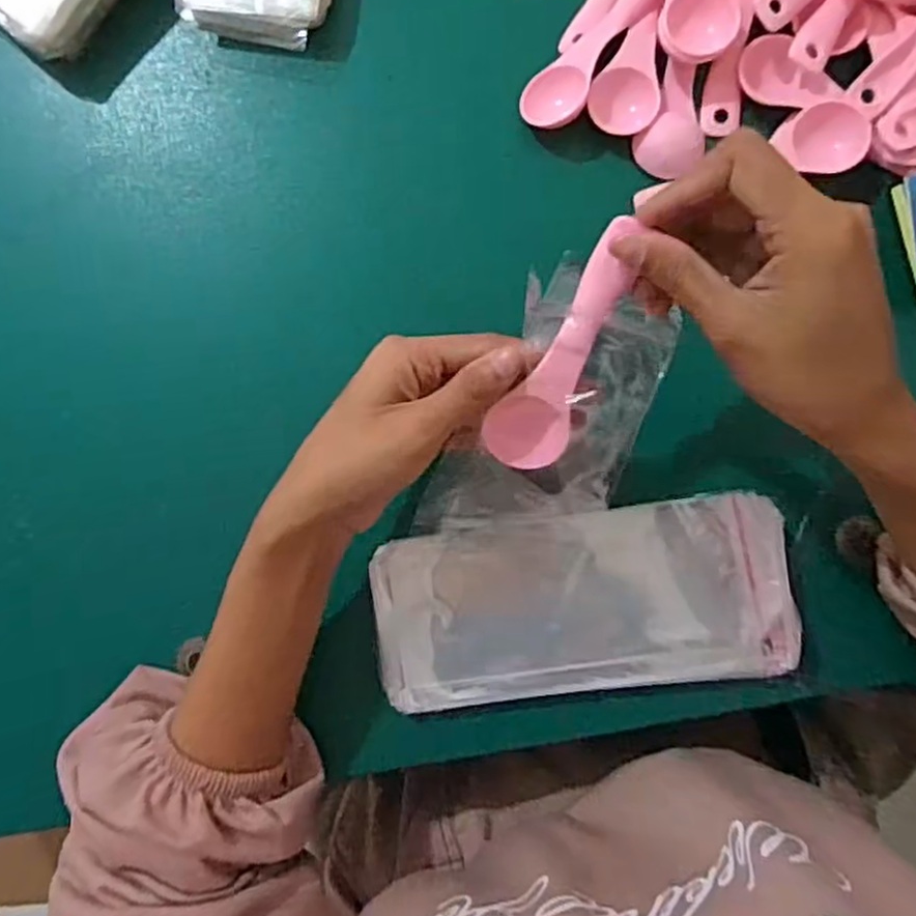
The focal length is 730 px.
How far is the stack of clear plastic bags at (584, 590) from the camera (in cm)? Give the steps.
Opposite edges: (374, 625), (790, 582)
True span ≈ 20.2 cm
Span in the image = √((790 − 374)² + (625 − 582)²) = 418 px
Distance = focal length × true span / span in the image = 730 × 20.2 / 418 = 35.3 cm
